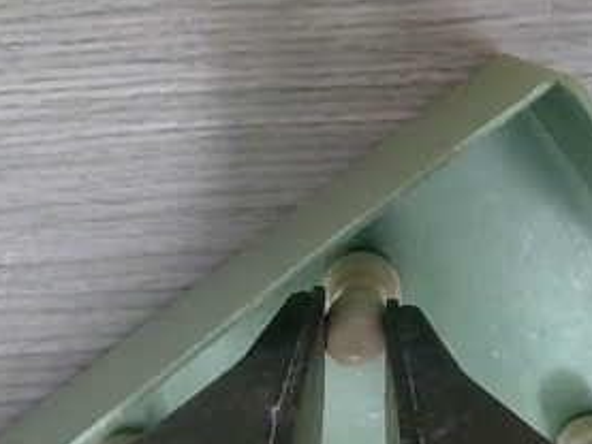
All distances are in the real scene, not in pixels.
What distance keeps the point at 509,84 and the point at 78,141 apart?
3.37 inches

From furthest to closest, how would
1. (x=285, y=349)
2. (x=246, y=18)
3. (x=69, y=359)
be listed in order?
(x=69, y=359), (x=246, y=18), (x=285, y=349)

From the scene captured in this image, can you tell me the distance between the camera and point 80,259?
176mm

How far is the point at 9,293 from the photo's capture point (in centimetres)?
18.0

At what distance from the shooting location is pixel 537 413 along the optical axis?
17.4cm

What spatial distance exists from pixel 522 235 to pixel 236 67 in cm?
6.5

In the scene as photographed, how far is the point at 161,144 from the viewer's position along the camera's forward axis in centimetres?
16.8

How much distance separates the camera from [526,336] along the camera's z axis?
0.556 feet

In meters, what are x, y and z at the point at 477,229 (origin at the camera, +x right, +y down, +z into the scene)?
(0.036, 0.002, 0.164)

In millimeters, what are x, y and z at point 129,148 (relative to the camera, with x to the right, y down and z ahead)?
(-33, -15, 169)

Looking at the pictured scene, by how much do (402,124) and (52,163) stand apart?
2.76 inches

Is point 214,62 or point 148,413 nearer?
point 214,62

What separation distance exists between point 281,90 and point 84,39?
3.9 cm

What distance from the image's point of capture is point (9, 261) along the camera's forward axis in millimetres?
178

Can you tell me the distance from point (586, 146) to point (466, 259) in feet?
0.119

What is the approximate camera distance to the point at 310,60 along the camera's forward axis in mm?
161

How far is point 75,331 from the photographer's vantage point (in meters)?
0.181

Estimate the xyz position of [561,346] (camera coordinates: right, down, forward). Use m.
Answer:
(0.055, 0.026, 0.169)

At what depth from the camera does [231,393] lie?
0.099m

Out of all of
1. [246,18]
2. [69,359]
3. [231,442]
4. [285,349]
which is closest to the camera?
[231,442]

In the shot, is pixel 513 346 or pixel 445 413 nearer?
pixel 445 413

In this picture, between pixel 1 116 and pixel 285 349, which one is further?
pixel 1 116

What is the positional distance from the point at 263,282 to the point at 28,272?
0.195ft
